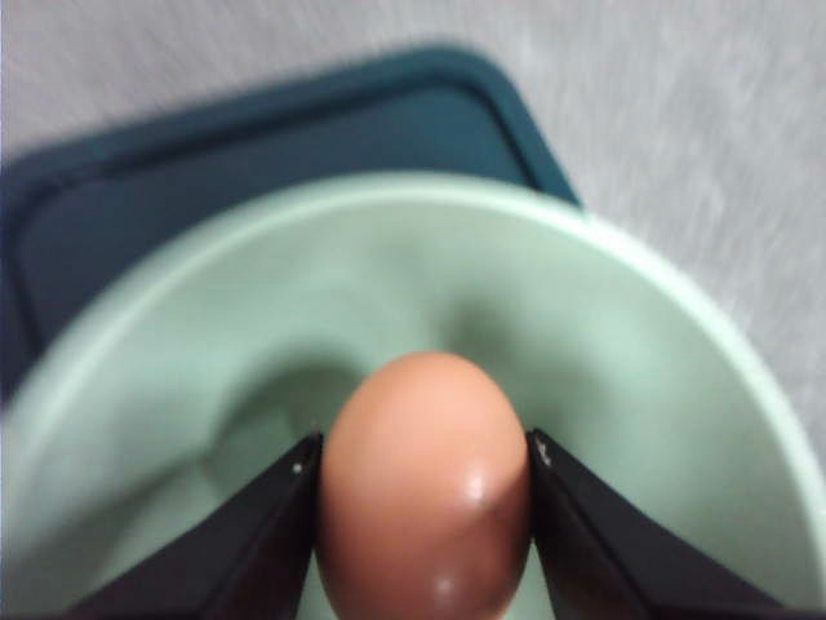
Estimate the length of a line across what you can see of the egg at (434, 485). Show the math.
Real size ≈ 3.8 cm
Edge pixels: (320, 485), (528, 485)
Apparent size = 528 − 320 = 208 px
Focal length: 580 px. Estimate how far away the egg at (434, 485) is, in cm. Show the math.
Depth = focal length × real size ÷ apparent size = 580 × 3.8 ÷ 208 = 10.6 cm
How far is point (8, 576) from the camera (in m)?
0.091
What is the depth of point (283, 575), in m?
0.098
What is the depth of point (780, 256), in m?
0.197
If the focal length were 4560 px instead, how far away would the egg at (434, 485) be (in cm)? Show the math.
Depth = focal length × real size ÷ apparent size = 4560 × 3.8 ÷ 208 = 83.3 cm
